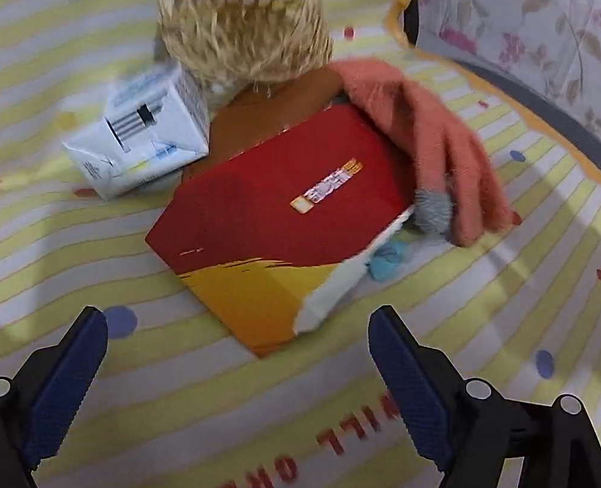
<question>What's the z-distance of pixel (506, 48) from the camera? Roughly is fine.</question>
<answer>From the lens, pixel (506, 48) is about 48 centimetres away.</answer>
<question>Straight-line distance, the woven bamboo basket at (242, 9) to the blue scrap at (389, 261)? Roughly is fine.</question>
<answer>Straight-line distance, the woven bamboo basket at (242, 9) to the blue scrap at (389, 261): 14 centimetres.</answer>
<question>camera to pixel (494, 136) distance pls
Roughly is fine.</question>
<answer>Pixel (494, 136) has a depth from the camera of 26 centimetres.</answer>
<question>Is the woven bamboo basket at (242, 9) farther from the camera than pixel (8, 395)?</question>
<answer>yes</answer>
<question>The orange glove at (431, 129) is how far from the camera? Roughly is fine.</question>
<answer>The distance between the camera and the orange glove at (431, 129) comes out to 18 centimetres.</answer>
